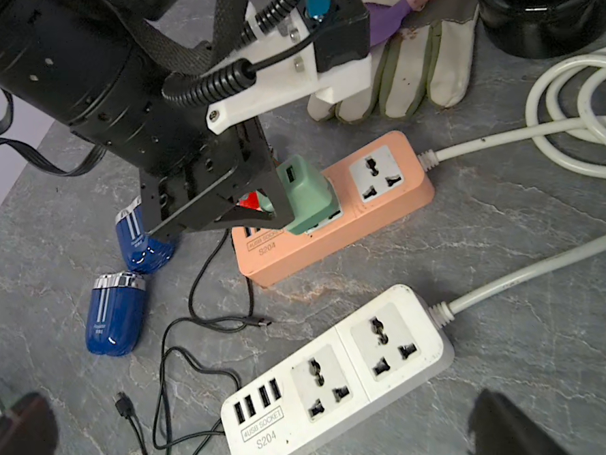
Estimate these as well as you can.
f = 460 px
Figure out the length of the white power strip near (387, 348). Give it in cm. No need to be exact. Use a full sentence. Tip to tip, the white power strip near (387, 348) measures about 16 centimeters.
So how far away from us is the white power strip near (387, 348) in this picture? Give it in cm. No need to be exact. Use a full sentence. The white power strip near (387, 348) sits 29 centimeters from the camera.
